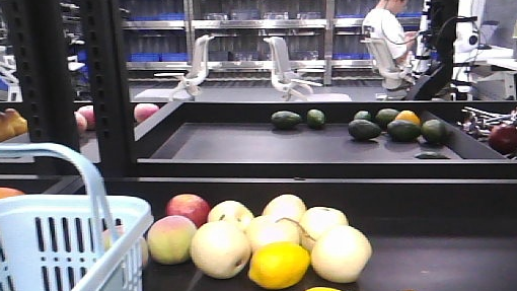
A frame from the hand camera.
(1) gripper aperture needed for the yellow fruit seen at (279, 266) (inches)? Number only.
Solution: 3.2
